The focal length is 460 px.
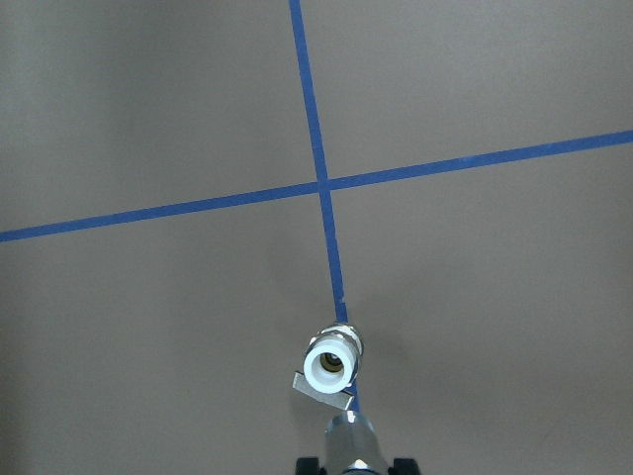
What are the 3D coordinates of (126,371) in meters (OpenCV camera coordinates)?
(-0.182, 0.130, 0.436)

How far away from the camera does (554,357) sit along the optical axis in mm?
375

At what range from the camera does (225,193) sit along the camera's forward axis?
42.3 cm

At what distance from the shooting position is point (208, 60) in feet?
1.404

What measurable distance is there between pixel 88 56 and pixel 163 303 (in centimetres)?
25.3

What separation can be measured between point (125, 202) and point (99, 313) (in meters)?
0.110

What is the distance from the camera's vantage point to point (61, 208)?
449 millimetres

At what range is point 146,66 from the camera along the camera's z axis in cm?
43.8

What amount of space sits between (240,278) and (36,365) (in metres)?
0.229

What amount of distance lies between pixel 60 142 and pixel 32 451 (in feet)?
1.012

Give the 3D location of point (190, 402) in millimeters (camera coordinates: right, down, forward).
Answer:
(-118, 155, 425)

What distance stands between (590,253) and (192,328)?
0.352m

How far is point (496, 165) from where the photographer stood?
0.386 metres

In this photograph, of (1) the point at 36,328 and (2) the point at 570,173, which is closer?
(2) the point at 570,173

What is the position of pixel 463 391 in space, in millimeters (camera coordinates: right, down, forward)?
(124, 132, 387)

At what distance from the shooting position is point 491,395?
0.383m

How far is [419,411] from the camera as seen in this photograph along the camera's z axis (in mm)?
392

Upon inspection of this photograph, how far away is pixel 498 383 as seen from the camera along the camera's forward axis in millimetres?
382

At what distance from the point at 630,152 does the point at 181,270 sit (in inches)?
15.72

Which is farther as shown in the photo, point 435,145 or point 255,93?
point 255,93

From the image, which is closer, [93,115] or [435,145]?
[435,145]
